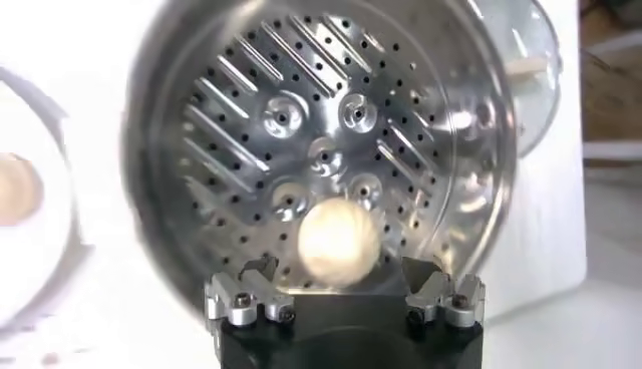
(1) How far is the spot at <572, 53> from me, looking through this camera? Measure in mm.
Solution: 613 mm from the camera.
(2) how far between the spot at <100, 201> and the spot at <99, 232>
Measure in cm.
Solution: About 3.8 cm apart.
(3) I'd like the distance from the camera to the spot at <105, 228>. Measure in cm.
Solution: I'd estimate 39.7 cm.
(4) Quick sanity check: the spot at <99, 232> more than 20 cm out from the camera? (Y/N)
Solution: Y
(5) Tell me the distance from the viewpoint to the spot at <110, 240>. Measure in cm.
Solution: Its depth is about 40.1 cm.
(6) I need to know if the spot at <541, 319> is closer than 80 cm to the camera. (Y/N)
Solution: Y
